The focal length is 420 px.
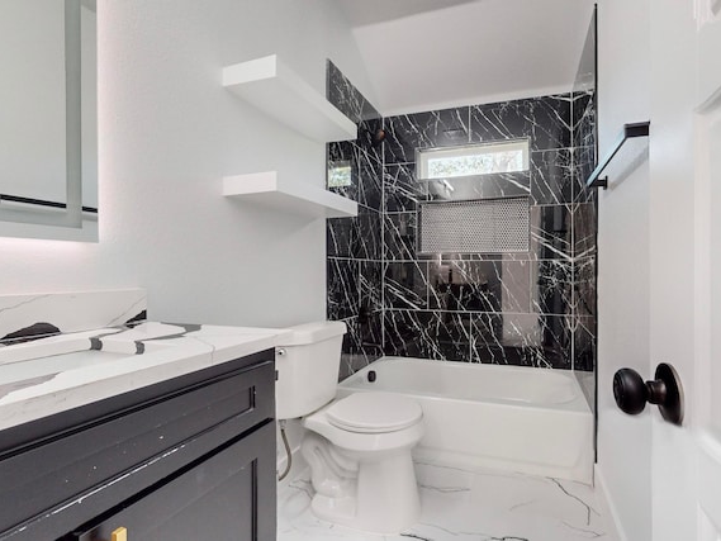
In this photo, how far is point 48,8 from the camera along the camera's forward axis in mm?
1085

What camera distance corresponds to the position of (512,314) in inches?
118

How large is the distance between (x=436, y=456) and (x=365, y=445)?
2.35 ft

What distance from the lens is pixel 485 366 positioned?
2.98 m

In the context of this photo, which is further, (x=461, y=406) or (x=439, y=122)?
(x=439, y=122)

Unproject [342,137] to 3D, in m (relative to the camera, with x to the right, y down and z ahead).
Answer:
(-0.10, -0.72, 2.26)

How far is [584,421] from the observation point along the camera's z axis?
204 centimetres

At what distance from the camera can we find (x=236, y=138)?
172 centimetres

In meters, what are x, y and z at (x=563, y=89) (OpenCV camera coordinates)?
(1.40, -1.25, 2.89)

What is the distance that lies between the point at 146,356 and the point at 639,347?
134cm

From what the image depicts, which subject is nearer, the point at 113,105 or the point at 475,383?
the point at 113,105

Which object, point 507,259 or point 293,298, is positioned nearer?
point 293,298

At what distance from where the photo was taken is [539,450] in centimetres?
209

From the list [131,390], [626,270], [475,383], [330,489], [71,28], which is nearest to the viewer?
[131,390]

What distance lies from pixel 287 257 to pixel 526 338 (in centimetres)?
187

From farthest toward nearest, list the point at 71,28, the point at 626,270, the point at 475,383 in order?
the point at 475,383, the point at 626,270, the point at 71,28

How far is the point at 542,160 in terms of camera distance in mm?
2932

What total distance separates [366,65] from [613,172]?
1.91m

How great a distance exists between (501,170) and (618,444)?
80.3 inches

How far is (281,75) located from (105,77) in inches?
23.8

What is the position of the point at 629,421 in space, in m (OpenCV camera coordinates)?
(0.92, 0.51, 1.43)

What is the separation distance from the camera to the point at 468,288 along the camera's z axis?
10.2 ft

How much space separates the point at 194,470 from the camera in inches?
31.2
